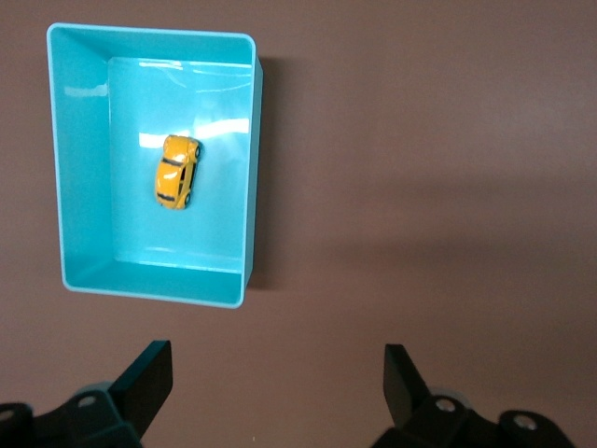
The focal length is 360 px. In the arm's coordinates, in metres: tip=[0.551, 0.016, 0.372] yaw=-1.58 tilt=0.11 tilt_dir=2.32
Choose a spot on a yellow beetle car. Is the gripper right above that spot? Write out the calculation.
Yellow beetle car: pixel (177, 167)
Going straight down, the gripper lands at: (314, 229)
Gap right in the image ≈ -0.185 m
Gap up in the image ≈ 0.093 m
Image right, in the arm's axes = (cos(yaw), sin(yaw)) = (cos(-1.58), sin(-1.58)) = (-0.009, -1.000)
Image up, in the arm's axes = (-sin(yaw), cos(yaw)) = (1.000, -0.009)
Move = gap right × image right + gap up × image up = -0.185 × (-0.009, -1.000) + 0.093 × (1.000, -0.009) = (0.095, 0.184) m
New position = tip + move = (0.551, 0.016) + (0.095, 0.184) = (0.646, 0.200) m
Length of the move = √(0.095² + 0.184²) = 0.207 m
Lined up (within 0.02 m)? 0.207 ≥ 0.02, so no
